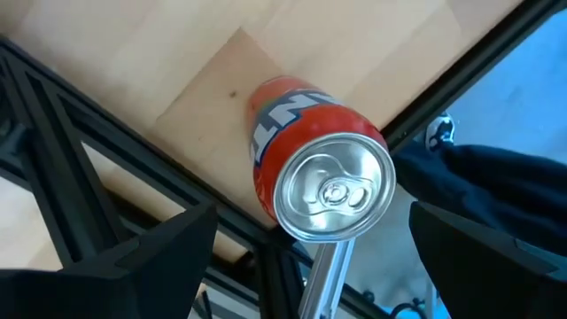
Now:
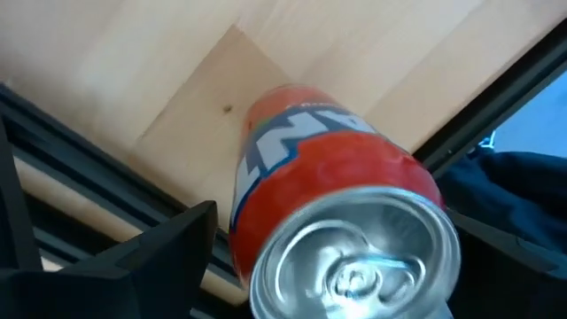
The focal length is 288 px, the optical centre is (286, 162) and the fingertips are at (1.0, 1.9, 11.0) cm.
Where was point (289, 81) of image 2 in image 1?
[283, 73]
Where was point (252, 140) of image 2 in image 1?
[265, 112]
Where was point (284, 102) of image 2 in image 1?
[285, 87]
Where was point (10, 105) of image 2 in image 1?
[60, 87]
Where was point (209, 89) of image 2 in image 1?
[218, 78]
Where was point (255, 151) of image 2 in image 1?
[269, 118]
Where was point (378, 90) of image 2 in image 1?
[352, 82]
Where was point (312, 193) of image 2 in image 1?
[310, 137]
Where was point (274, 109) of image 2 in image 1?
[278, 92]
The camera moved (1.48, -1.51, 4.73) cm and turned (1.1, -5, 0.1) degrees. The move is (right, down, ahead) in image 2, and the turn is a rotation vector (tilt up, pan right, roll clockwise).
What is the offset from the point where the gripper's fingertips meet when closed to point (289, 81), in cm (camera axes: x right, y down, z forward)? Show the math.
Match in image 1: (283, 73)
Lens distortion: small
Without the rotation = (283, 73) rotated by (-1.1, 5, -0.1) degrees = (308, 79)
Disparity in x = 308 - 289 = 19 px
Pixels from centre = 308 - 286 = 22 px
Depth = (focal length × move right - pixels from centre × move ahead) / disparity = (288 × 1.48 - 22 × 4.73) / 19 = (426.24 - 104.06) / 19 = 322.18 / 19 = 17.0 cm
Right of the camera = (x - centre x) × depth / focal length = (289 - 286) × 17.0 / 288 = 0.2 cm
Down from the camera = (y - centre y) × depth / focal length = (81 - 162) × 17.0 / 288 = -4.8 cm
Offset = (right, down, depth) - fingertips = (0.2, -4.8, 17.0) - (1.0, 1.9, 11.0) = (-0.8, -6.7, 6.0) cm
Between the fingers? no
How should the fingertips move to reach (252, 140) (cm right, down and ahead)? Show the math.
Match in image 1: (265, 112)
Lens distortion: small
Without the rotation = (265, 112) rotated by (-1.1, 5, -0.1) degrees = (290, 118)
Disparity in x = 290 - 252 = 38 px
Pixels from centre = 290 - 286 = 4 px
Depth = (focal length × move right - pixels from centre × move ahead) / disparity = (288 × 1.48 - 4 × 4.73) / 38 = (426.24 - 18.92) / 38 = 407.32 / 38 = 10.7 cm
Right of the camera = (x - centre x) × depth / focal length = (252 - 286) × 10.7 / 288 = -1.3 cm
Down from the camera = (y - centre y) × depth / focal length = (140 - 162) × 10.7 / 288 = -0.8 cm
Offset = (right, down, depth) - fingertips = (-1.3, -0.8, 10.7) - (1.0, 1.9, 11.0) = (-2.3, -2.7, -0.3) cm
Between the fingers? no
